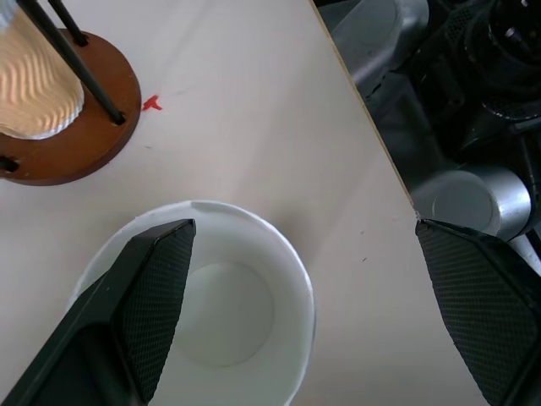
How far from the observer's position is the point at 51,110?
6.88 inches

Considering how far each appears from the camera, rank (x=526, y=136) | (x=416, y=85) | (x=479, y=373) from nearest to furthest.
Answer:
(x=479, y=373) < (x=526, y=136) < (x=416, y=85)

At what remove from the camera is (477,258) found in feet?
0.241

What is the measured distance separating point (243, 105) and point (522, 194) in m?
0.295

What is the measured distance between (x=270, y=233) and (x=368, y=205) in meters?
0.104

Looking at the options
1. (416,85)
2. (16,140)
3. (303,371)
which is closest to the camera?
(303,371)

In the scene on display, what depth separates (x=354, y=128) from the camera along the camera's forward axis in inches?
8.46

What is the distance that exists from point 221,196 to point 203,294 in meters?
0.057

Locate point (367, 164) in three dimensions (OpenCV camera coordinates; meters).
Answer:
(0.061, -0.025, 0.209)

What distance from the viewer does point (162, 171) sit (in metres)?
0.203

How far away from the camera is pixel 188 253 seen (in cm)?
9.8

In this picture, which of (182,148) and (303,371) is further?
(182,148)

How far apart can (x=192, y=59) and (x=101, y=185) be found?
0.335 ft

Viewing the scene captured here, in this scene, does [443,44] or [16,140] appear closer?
[16,140]

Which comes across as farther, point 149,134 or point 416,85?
point 416,85

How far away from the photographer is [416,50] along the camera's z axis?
376mm

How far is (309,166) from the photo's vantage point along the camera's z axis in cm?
20.7

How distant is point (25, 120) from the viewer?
0.559 ft

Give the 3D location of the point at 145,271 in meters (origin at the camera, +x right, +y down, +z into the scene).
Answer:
(-0.026, 0.014, 0.068)

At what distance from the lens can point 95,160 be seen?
194 millimetres

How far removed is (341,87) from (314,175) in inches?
2.60

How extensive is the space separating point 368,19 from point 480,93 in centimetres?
16.0

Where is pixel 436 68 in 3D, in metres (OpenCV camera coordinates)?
(0.176, -0.144, 0.349)
